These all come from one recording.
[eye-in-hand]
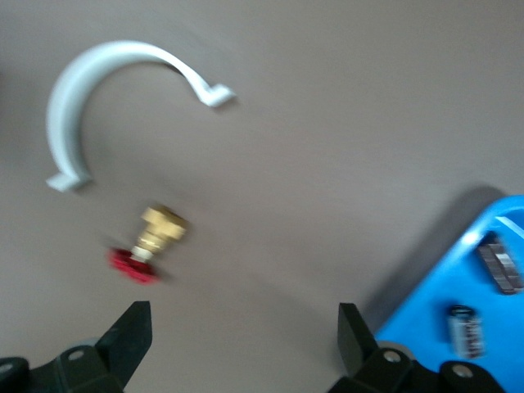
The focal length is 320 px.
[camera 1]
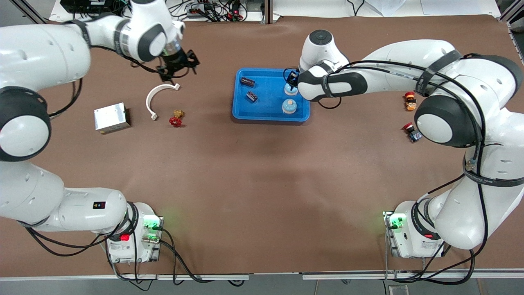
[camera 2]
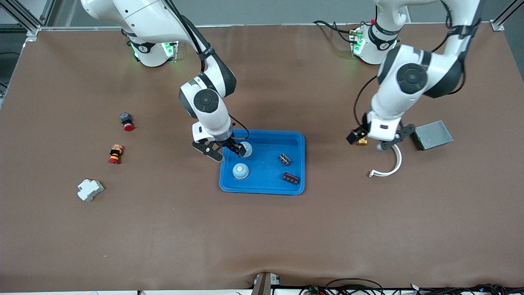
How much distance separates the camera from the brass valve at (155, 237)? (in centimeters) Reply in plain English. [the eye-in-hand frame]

The camera is 31.3 cm from the brass valve at (155, 237).

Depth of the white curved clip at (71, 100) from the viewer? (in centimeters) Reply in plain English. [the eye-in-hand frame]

30.8 cm.

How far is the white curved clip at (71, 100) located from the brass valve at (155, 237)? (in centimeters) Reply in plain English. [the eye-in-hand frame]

My estimate is 15.8 cm.

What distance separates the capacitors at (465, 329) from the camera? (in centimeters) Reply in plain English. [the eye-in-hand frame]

The depth is 32.1 cm.

